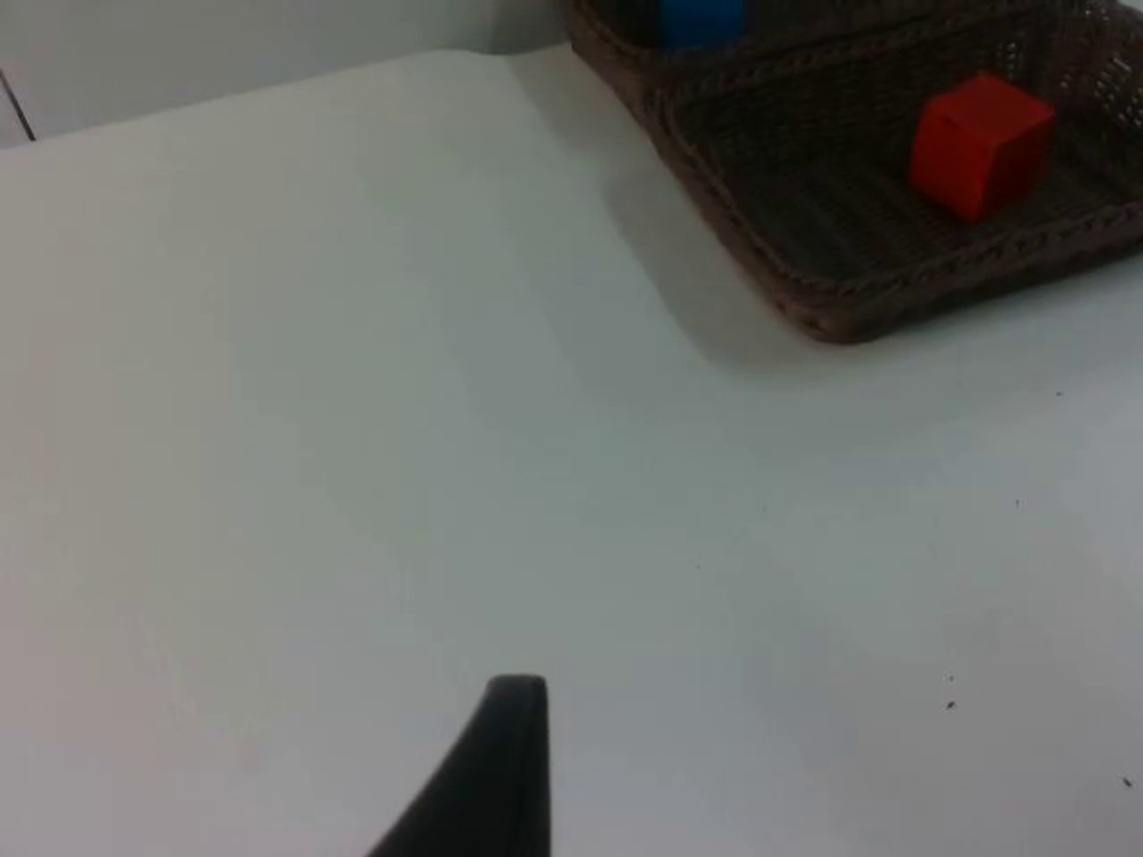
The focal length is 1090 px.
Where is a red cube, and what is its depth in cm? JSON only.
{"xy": [983, 143], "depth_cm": 55.5}
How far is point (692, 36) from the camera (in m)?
0.673
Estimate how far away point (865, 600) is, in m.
0.456
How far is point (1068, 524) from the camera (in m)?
0.477
